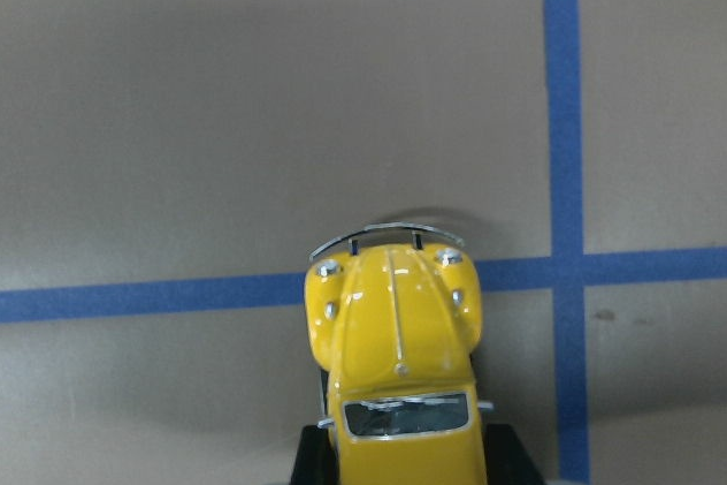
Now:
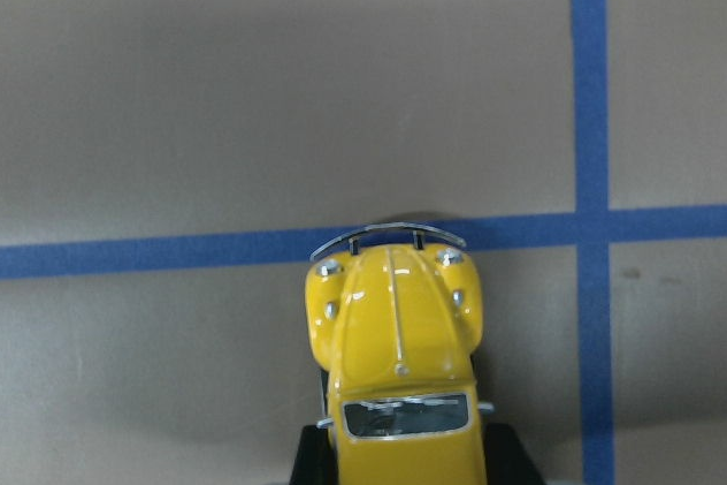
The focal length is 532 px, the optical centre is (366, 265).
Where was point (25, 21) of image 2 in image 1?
[17, 74]
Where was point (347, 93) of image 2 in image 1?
[331, 143]
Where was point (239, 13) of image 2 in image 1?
[225, 66]
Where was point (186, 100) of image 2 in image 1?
[174, 150]
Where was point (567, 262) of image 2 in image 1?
[544, 305]
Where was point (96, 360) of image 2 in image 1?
[87, 401]
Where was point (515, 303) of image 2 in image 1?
[494, 344]
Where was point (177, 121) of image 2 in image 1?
[165, 170]
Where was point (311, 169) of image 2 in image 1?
[295, 217]
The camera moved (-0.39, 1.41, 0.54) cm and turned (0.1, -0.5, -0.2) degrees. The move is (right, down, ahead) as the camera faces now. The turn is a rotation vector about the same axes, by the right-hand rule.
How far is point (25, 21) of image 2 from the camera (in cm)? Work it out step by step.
Match in image 1: (17, 74)
Lens distortion: small
With the camera's turn undone = (17, 74) rotated by (-0.1, 0.5, 0.2) degrees = (24, 75)
Parallax in y = 75 - 21 = 54 px
Pixels from centre = 75 - 265 = -190 px
Depth = (focal length · move down - pixels from centre · move ahead) / parallax = (532 · 1.41 - (-190) · 0.54) / 54 = (750.12 - (-102.6)) / 54 = 852.72 / 54 = 15.8 cm
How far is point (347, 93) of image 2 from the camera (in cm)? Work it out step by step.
Match in image 1: (331, 143)
Lens distortion: small
With the camera's turn undone = (331, 143) rotated by (-0.1, 0.5, 0.2) degrees = (336, 144)
Parallax in y = 144 - 93 = 51 px
Pixels from centre = 144 - 265 = -121 px
Depth = (focal length · move down - pixels from centre · move ahead) / parallax = (532 · 1.41 - (-121) · 0.54) / 51 = (750.12 - (-65.34)) / 51 = 815.46 / 51 = 16.0 cm
